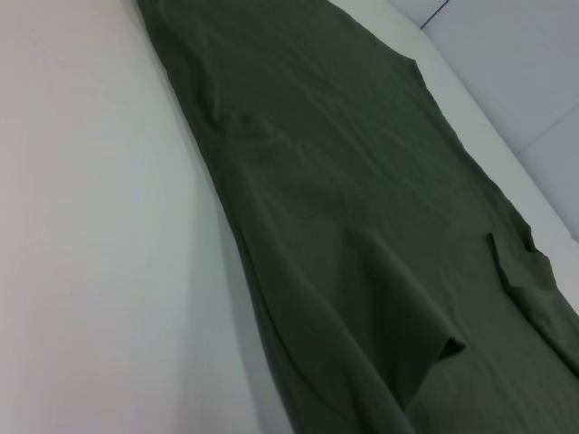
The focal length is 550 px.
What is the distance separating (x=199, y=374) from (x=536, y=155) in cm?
96.2

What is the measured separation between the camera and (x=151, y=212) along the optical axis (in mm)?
244

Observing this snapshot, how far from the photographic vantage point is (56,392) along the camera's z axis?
0.165m

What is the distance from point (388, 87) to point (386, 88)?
0.012m

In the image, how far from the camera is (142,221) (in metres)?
0.236

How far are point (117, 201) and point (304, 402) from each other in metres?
0.116

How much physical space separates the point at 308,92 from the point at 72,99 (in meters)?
0.259

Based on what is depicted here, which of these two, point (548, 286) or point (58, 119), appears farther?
point (548, 286)

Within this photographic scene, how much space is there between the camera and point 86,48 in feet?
0.961

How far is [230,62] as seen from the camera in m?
0.403

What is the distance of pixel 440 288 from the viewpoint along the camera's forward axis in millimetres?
398

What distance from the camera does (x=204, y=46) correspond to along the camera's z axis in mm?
391

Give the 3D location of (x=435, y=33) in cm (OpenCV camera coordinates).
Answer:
(33.3, -41.1, 121.9)

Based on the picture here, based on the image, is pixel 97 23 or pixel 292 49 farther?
pixel 292 49

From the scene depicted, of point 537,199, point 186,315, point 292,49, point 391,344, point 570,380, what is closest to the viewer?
point 186,315

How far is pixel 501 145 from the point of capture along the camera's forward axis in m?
1.005

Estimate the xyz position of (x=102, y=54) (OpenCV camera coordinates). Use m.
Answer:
(-0.097, -0.090, 0.299)

